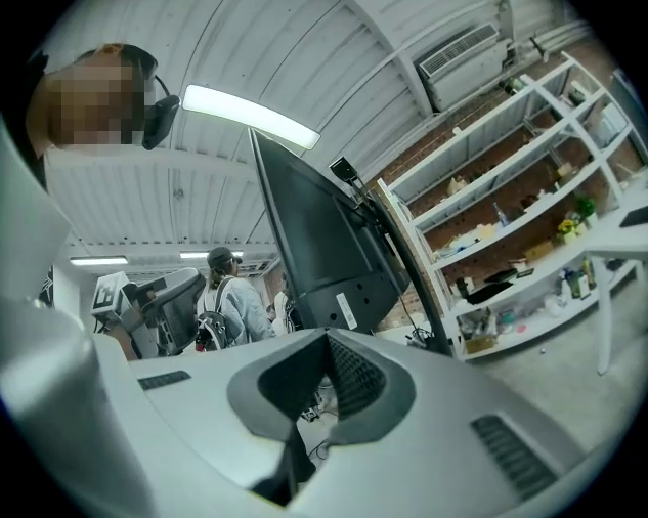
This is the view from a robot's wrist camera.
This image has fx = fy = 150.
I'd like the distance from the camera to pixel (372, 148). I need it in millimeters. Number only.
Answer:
1977
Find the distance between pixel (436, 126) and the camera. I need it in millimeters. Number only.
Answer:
1366
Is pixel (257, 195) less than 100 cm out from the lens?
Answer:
No.
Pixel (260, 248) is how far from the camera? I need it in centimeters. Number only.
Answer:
355
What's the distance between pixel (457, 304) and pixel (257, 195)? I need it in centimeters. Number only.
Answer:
281
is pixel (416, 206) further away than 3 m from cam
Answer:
No.
